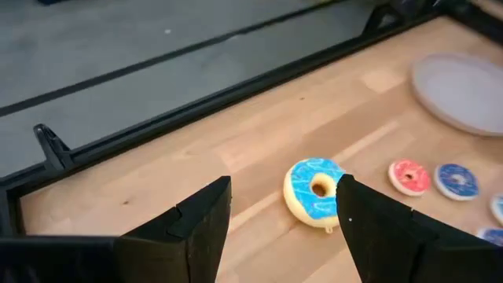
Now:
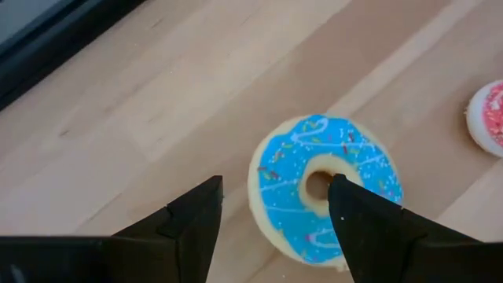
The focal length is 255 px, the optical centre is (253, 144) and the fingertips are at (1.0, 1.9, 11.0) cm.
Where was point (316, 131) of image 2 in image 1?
[318, 162]
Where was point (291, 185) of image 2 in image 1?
[306, 182]
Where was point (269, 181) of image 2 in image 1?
[296, 179]
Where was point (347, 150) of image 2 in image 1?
[332, 172]
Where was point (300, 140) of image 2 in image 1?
[311, 165]
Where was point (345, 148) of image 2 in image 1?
[331, 171]
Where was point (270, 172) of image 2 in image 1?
[297, 175]
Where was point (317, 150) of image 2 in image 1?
[319, 170]
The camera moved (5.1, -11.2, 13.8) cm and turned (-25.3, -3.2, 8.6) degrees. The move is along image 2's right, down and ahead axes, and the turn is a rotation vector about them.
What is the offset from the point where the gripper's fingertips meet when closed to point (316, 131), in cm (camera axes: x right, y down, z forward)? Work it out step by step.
In image 1: (318, 162)
Lens distortion: small
Without the rotation = (318, 162) rotated by (25.3, 3.2, -8.6) degrees = (333, 32)
Disparity in y = 32 − 131 = -99 px
Pixels from centre = 32 − 144 = -112 px
Depth = (focal length × move down − pixels from centre × move ahead) / disparity = (255 × (-11.2) − (-112) × 13.8) / (-99) = (-2856 − (-1545.6)) / (-99) = -1310.4 / (-99) = 13.2 cm
Right of the camera = (x − centre x) × depth / focal length = (316 − 253) × 13.2 / 255 = 3.3 cm
Down from the camera = (y − centre y) × depth / focal length = (131 − 144) × 13.2 / 255 = -0.7 cm
From the fingertips = (right, down, depth) − fingertips = (3.3, -0.7, 13.2) − (1.0, 1.9, 11.0) = (2.3, -2.6, 2.2) cm
Would closing now pinch that exact spot? no
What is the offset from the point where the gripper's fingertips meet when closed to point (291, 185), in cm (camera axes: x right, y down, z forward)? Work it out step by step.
In image 1: (306, 182)
Lens distortion: small
Without the rotation = (306, 182) rotated by (25.3, 3.2, -8.6) degrees = (320, 57)
Disparity in y = 57 − 185 = -128 px
Pixels from centre = 57 − 144 = -87 px
Depth = (focal length × move down − pixels from centre × move ahead) / disparity = (255 × (-11.2) − (-87) × 13.8) / (-128) = (-2856 − (-1200.6)) / (-128) = -1655.4 / (-128) = 12.9 cm
Right of the camera = (x − centre x) × depth / focal length = (291 − 253) × 12.9 / 255 = 1.9 cm
Down from the camera = (y − centre y) × depth / focal length = (185 − 144) × 12.9 / 255 = 2.1 cm
From the fingertips = (right, down, depth) − fingertips = (1.9, 2.1, 12.9) − (1.0, 1.9, 11.0) = (0.9, 0.2, 1.9) cm
Would closing now pinch that exact spot? no
